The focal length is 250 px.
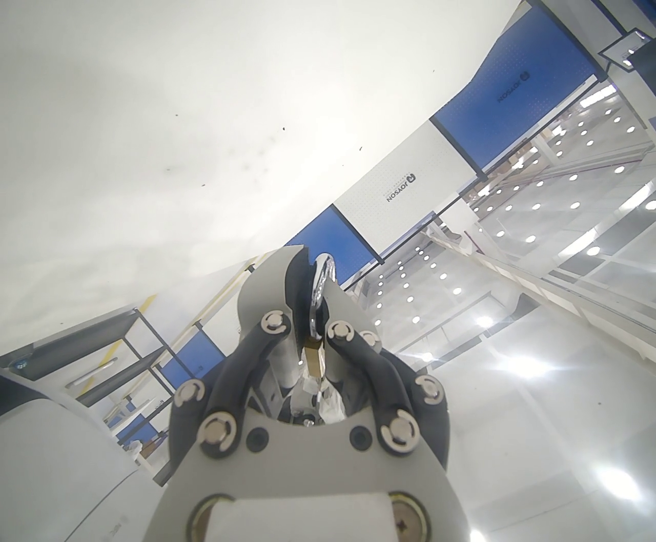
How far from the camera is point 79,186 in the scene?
108 mm

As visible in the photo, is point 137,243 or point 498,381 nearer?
point 137,243

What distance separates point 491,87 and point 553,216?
357.2 centimetres

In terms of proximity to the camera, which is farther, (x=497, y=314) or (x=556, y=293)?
(x=497, y=314)

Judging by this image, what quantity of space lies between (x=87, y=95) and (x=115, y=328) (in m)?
2.441

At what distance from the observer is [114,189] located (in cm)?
12.4

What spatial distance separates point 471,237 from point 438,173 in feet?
11.040

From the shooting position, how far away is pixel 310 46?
0.134m

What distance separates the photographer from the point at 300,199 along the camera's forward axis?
38.9 cm

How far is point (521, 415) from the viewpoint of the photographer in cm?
450.4

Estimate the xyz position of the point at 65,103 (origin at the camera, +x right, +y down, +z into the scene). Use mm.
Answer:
(-88, -58, 76)

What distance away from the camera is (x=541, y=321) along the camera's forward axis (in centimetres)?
429.5

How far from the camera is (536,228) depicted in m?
4.750

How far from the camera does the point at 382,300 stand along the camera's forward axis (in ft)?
21.923

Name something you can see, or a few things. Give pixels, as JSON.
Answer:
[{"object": "chrome shackle", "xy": [321, 285]}]

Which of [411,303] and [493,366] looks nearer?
[493,366]

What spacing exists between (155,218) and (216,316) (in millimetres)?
4396

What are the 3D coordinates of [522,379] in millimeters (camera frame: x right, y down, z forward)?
(3879, 2046, 4423)
